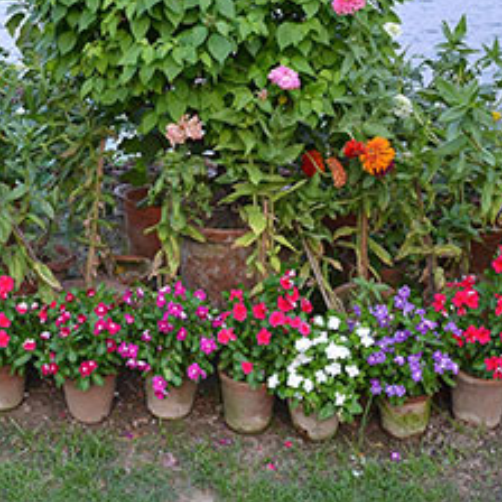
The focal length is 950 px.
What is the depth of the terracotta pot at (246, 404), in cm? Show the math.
Edges: (246, 382), (246, 434)
Real size ≈ 14.5 cm
Apparent size = 434 - 382 = 52 px
Distance = focal length · real size / apparent size = 950 · 14.5 / 52 = 264.9 cm
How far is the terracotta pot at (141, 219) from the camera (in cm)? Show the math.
Edges: (141, 188), (141, 258)
Real size ≈ 24.4 cm
Apparent size = 258 - 188 = 70 px
Distance = focal length · real size / apparent size = 950 · 24.4 / 70 = 331.1 cm
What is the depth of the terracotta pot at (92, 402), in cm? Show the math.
Edges: (62, 389), (115, 389)
Real size ≈ 14.9 cm
Apparent size = 115 - 62 = 53 px
Distance = focal length · real size / apparent size = 950 · 14.9 / 53 = 267.1 cm
